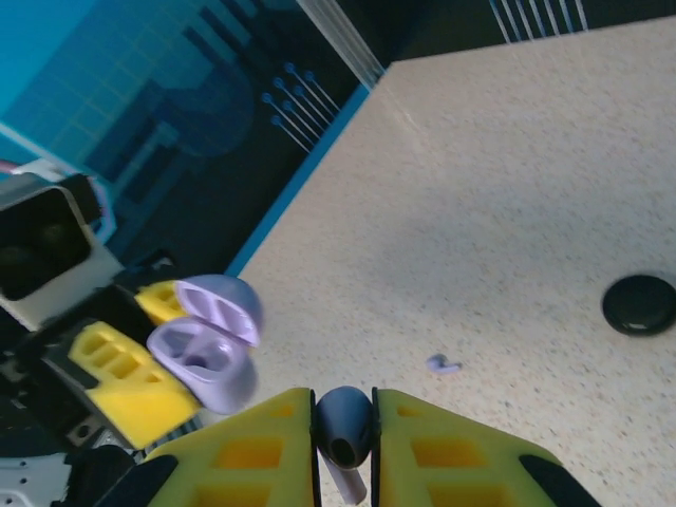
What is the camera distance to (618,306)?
0.309 metres

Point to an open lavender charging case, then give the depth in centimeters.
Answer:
(202, 367), 15.3 centimeters

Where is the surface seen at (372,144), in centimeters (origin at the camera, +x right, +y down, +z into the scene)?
(5.5, -19.1, 69.6)

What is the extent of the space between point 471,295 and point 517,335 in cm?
6.5

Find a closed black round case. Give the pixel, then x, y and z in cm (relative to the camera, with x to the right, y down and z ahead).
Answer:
(639, 304), at (22.0, 3.5, 30.1)

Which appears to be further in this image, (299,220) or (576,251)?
(299,220)

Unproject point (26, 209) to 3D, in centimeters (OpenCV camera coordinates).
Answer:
(-12.8, -2.0, 16.7)

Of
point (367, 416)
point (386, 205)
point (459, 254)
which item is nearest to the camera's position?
point (367, 416)

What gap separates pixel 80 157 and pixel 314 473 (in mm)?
720

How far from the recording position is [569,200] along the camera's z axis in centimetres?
40.3

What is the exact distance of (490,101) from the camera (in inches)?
21.96

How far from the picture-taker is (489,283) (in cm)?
41.2

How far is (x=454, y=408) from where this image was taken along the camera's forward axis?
1.204 feet

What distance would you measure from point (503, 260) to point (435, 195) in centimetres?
14.6

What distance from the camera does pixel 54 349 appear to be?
17.4cm

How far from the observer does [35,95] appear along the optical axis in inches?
23.30

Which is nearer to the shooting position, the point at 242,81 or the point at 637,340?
the point at 637,340

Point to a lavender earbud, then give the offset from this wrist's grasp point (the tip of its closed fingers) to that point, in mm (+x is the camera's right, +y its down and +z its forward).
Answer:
(344,425), offset (0, -3, -14)

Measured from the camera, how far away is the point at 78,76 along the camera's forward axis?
2.012ft

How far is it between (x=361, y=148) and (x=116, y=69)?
40.6 cm
